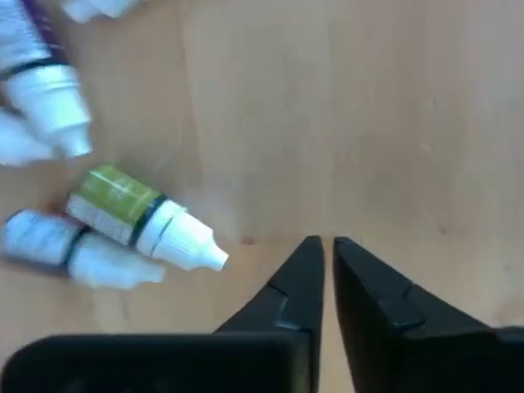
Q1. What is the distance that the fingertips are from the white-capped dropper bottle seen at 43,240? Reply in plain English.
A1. approx 3.5 inches

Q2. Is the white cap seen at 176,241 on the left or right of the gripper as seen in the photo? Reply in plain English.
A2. Easy: left.

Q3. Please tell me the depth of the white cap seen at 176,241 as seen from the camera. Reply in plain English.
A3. The depth is 4.5 inches.

